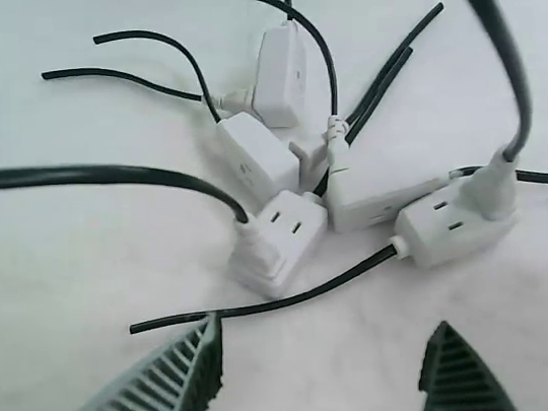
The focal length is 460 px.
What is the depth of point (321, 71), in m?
0.29
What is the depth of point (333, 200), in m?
0.22
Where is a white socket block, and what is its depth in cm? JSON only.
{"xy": [259, 157], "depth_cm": 22.6}
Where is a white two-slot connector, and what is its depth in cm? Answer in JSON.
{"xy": [288, 228], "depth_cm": 21.3}
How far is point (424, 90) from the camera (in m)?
0.27
